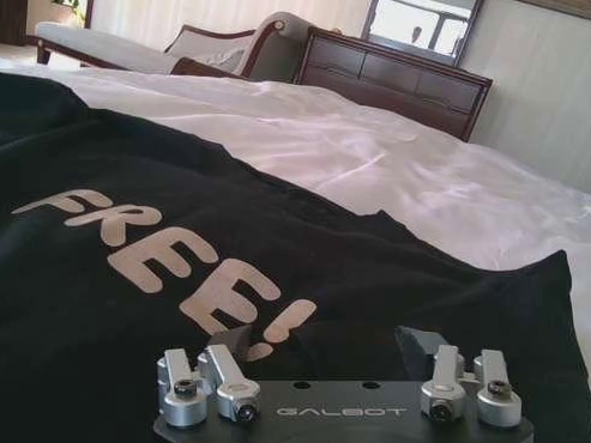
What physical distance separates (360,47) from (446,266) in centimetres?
258.2

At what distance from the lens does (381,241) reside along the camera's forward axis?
0.342m

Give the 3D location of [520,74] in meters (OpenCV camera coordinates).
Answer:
(1.371, -0.893, 2.832)

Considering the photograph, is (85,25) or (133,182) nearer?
(133,182)

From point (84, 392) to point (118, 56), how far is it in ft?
10.588

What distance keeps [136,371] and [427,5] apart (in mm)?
3194

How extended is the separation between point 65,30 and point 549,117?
10.253 ft

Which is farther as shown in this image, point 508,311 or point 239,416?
point 508,311

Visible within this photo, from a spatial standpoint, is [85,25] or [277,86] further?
[85,25]

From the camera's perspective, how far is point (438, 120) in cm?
264.0

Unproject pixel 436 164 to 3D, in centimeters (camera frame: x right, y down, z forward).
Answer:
(24.1, -9.7, 79.6)

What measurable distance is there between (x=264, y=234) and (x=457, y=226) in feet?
0.836

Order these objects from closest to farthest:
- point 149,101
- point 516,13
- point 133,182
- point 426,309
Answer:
point 426,309, point 133,182, point 149,101, point 516,13

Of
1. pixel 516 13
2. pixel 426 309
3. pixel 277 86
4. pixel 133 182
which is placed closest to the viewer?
pixel 426 309

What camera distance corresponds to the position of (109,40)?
315.4 centimetres

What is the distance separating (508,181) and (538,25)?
93.22 inches

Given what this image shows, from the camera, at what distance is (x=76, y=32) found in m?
3.077

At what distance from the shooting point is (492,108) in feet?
9.614

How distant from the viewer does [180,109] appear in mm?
589

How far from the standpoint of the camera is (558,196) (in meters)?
0.948

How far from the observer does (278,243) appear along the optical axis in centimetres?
27.8

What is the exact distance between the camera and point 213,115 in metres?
0.605

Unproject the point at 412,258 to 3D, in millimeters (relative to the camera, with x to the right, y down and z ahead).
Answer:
(86, 27, 339)
